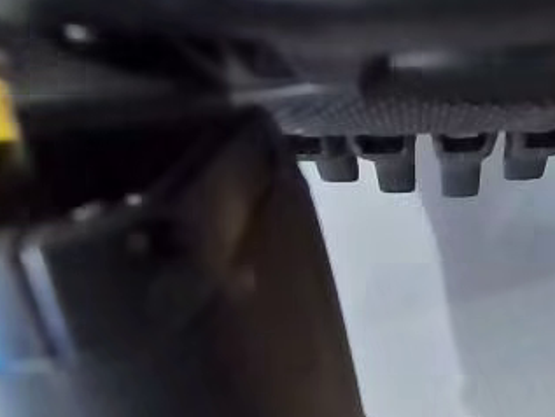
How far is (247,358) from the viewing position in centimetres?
5.1

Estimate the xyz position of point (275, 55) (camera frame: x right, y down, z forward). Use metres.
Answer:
(0.000, -0.015, 0.054)

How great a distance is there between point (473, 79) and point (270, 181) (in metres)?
0.031

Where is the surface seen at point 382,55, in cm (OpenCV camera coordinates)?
(1.3, -1.9, 6.6)

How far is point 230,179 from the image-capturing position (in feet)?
0.170

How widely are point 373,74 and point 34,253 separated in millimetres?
37

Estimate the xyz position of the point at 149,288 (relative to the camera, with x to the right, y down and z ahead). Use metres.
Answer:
(-0.010, 0.007, 0.047)

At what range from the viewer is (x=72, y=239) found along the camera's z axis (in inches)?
1.76

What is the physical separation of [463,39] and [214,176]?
1.46 inches

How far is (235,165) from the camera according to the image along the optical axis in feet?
0.172

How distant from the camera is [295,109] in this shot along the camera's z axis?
0.193 ft

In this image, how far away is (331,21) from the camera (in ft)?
0.210

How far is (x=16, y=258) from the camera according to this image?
1.75 inches

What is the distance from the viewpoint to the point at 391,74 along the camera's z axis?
0.066 meters

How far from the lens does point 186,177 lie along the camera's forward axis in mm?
49

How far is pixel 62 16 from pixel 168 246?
0.079ft

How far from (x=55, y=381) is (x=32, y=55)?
0.029m
